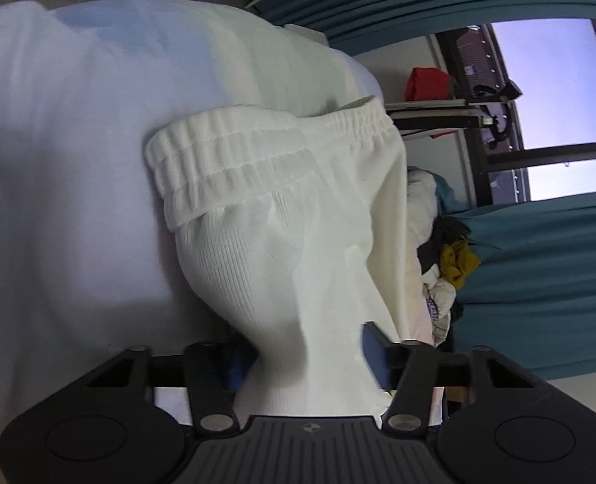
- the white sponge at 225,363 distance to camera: No white sponge in this image.
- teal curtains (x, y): 545,275
